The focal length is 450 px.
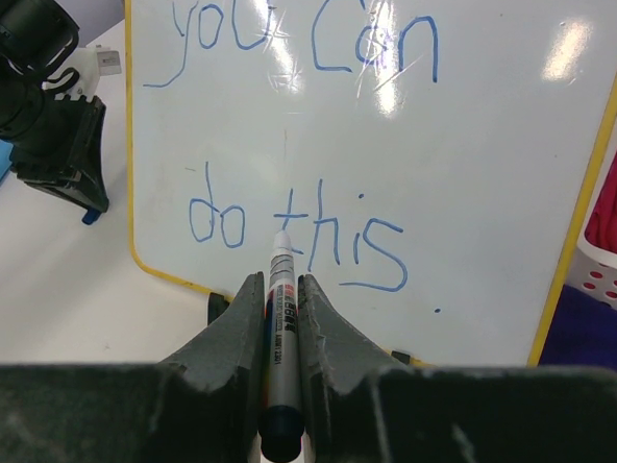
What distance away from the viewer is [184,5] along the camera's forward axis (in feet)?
1.092

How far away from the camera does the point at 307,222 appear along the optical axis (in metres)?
0.333

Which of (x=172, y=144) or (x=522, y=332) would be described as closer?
(x=522, y=332)

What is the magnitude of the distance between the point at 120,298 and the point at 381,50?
0.323 m

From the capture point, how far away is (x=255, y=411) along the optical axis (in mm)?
96

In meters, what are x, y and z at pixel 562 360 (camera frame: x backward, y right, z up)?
(-0.327, 0.180, -0.092)

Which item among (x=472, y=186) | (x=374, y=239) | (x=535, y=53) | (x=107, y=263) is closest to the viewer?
(x=535, y=53)

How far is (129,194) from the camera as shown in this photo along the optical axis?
403mm

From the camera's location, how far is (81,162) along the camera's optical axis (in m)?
0.435

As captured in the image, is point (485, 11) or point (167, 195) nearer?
point (485, 11)

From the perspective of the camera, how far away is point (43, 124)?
39.2 centimetres

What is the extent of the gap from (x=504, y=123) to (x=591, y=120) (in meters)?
0.042

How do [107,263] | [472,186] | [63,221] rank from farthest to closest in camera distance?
1. [63,221]
2. [107,263]
3. [472,186]

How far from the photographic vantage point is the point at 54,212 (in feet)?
1.703

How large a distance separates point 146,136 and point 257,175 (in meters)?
0.114

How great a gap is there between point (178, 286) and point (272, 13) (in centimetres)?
25.6

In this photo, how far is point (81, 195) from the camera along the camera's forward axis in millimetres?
452

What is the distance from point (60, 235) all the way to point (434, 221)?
1.352ft

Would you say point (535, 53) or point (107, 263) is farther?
point (107, 263)

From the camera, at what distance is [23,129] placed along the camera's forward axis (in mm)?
380

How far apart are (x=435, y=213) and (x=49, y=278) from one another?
392mm

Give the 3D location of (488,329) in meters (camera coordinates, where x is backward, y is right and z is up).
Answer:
(-0.294, 0.115, -0.063)

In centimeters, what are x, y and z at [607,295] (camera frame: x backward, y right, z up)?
(-32.8, 21.2, -4.6)
